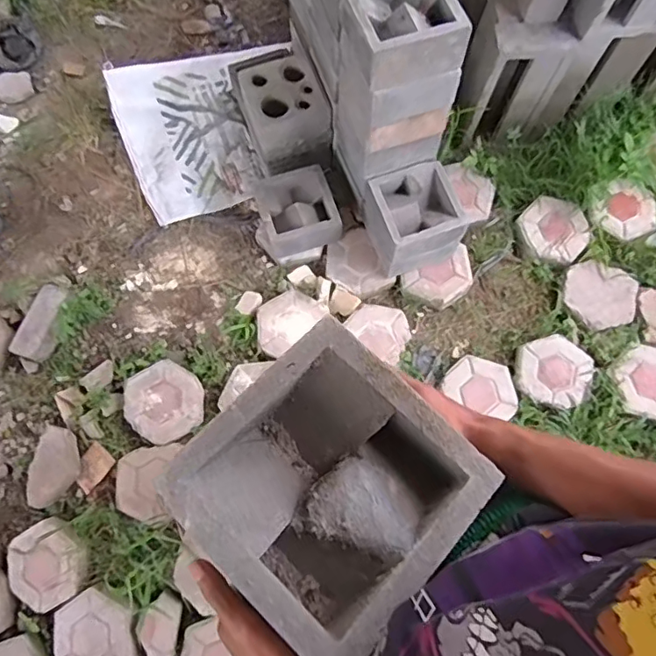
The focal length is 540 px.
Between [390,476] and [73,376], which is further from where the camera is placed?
[73,376]

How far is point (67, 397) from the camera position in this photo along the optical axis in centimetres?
141.0

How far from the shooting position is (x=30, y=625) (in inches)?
51.28

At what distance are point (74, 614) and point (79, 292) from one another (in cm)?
79.4

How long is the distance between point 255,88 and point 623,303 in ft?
3.760

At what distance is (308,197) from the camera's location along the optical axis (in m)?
1.482

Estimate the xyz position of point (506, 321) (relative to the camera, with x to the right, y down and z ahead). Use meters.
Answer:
(0.500, -0.018, 1.524)

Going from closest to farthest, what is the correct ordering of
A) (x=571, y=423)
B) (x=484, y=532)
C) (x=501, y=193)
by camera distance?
(x=484, y=532)
(x=571, y=423)
(x=501, y=193)

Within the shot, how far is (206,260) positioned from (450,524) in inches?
50.43

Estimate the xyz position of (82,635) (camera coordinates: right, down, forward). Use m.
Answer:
(-0.573, 0.716, 1.267)

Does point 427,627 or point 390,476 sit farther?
point 390,476

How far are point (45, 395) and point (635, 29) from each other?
1.745 metres

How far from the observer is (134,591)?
1243 mm

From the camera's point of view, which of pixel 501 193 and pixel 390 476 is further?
pixel 501 193

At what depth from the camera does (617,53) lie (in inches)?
53.41

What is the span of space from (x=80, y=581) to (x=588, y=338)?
4.690 feet

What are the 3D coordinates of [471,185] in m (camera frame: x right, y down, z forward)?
(0.416, -0.414, 1.580)

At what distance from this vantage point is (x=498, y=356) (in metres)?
1.495

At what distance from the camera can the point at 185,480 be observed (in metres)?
0.402

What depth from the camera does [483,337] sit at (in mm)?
1510

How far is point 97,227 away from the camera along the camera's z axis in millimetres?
1571

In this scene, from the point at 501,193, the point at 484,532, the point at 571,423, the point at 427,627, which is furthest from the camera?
the point at 501,193

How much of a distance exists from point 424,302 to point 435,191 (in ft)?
0.982
